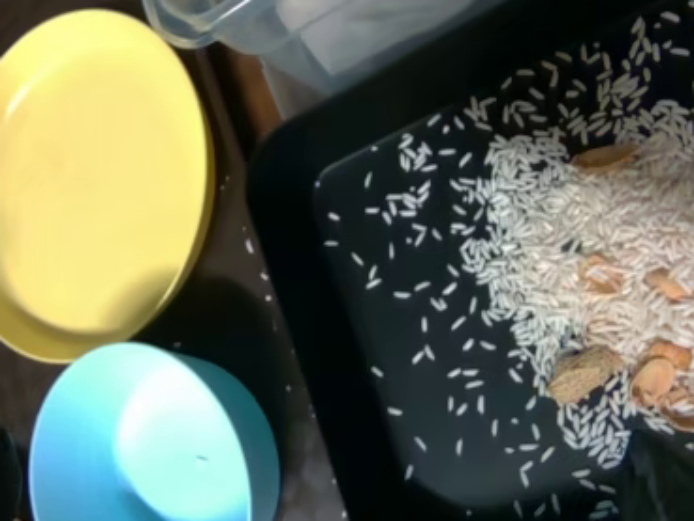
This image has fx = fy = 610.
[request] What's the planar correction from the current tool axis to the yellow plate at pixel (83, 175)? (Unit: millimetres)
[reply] Left: 125 millimeters; down: 26 millimeters
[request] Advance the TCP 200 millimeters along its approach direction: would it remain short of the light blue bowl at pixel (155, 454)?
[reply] No
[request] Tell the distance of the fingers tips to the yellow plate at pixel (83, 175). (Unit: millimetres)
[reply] 279 millimeters
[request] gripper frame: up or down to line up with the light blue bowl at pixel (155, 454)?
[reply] Down
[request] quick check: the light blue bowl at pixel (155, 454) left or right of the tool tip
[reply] Left
